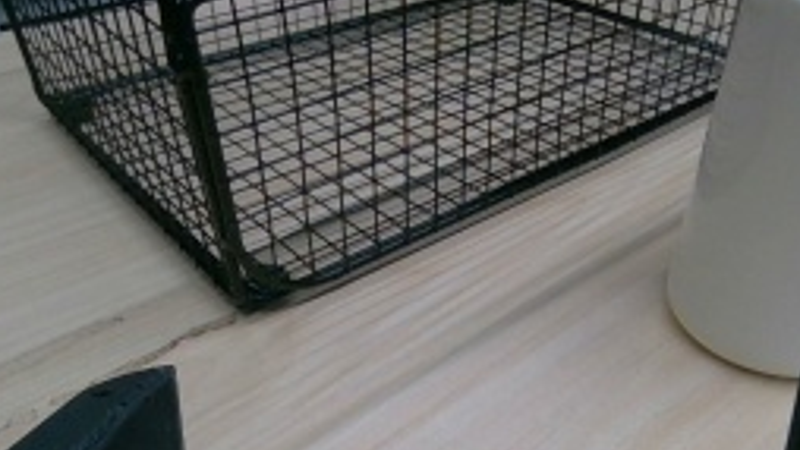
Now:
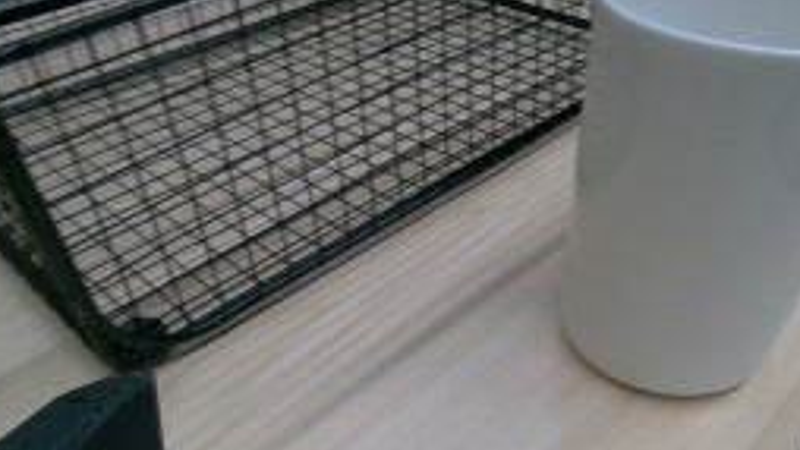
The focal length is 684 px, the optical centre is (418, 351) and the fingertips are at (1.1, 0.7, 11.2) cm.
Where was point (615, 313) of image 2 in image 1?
[730, 288]
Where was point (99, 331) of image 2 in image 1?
[237, 269]
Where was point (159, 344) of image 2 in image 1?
[286, 286]
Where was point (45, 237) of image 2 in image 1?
[214, 173]
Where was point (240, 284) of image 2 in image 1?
[359, 242]
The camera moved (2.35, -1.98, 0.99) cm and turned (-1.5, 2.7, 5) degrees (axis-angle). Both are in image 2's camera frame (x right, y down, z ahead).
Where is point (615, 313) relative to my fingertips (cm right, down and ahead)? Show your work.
Same point in image 1: (730, 288)
Lens distortion: small
With the camera's turn undone = (730, 288) rotated by (1.5, -2.7, -5) degrees = (686, 246)
Disparity in x = 686 - 615 = 71 px
Pixels from centre = 686 - 418 = 268 px
Depth = (focal length × move right - pixels from centre × move ahead) / disparity = (684 × 2.35 - 268 × 0.99) / 71 = (1607.4 - 265.32) / 71 = 1342.08 / 71 = 18.9 cm
Right of the camera = (x - centre x) × depth / focal length = (615 - 418) × 18.9 / 684 = 5.4 cm
Down from the camera = (y - centre y) × depth / focal length = (313 - 351) × 18.9 / 684 = -1.0 cm
From the fingertips = (right, down, depth) - fingertips = (5.4, -1.0, 18.9) - (1.1, 0.7, 11.2) = (4.3, -1.7, 7.7) cm
Is that point where the fingertips would close? no
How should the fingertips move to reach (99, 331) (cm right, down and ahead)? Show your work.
Same point in image 1: (237, 269)
Lens distortion: small
With the camera's turn undone = (237, 269) rotated by (1.5, -2.7, -5) degrees = (194, 267)
Disparity in x = 194 - 99 = 95 px
Pixels from centre = 194 - 418 = -224 px
Depth = (focal length × move right - pixels from centre × move ahead) / disparity = (684 × 2.35 - (-224) × 0.99) / 95 = (1607.4 - (-221.76)) / 95 = 1829.16 / 95 = 19.3 cm
Right of the camera = (x - centre x) × depth / focal length = (99 - 418) × 19.3 / 684 = -9.0 cm
Down from the camera = (y - centre y) × depth / focal length = (331 - 351) × 19.3 / 684 = -0.6 cm
From the fingertips = (right, down, depth) - fingertips = (-9.0, -0.6, 19.3) - (1.1, 0.7, 11.2) = (-10.1, -1.3, 8.1) cm
Is that point where the fingertips would close? no
